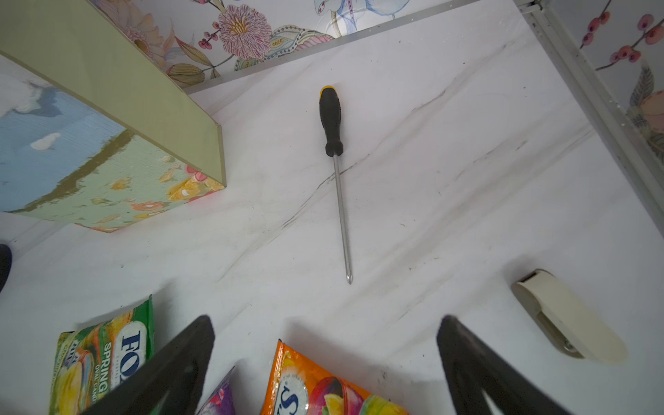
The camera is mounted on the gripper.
the depth at pixel (339, 186) (m)? Return JSON. Answer: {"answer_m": 0.286}
the depth at pixel (230, 181) (m)? Return JSON. Answer: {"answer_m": 0.342}
the depth at pixel (443, 261) (m)? Return JSON. Answer: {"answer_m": 0.241}
the depth at pixel (54, 91) (m)? Return JSON. Answer: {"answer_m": 0.164}
the depth at pixel (154, 157) (m)? Return JSON. Answer: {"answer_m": 0.247}
the depth at pixel (517, 275) (m)? Return JSON. Answer: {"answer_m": 0.222}
How far away from the viewer does pixel (595, 137) sit (m)? Return JSON. Answer: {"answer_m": 0.244}
Measure pixel (154, 157) to pixel (230, 181), straight line. I need it in m. Return JSON. Answer: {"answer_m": 0.106}
